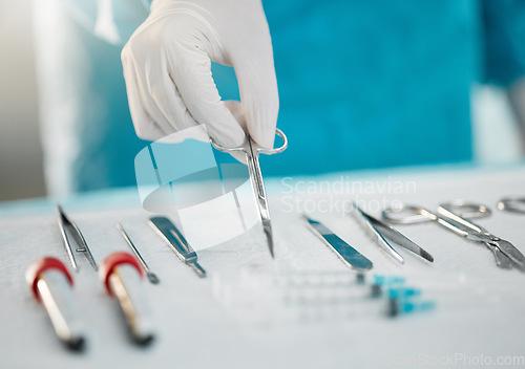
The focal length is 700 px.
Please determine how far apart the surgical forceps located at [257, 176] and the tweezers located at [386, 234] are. Approximately 13.1 centimeters.
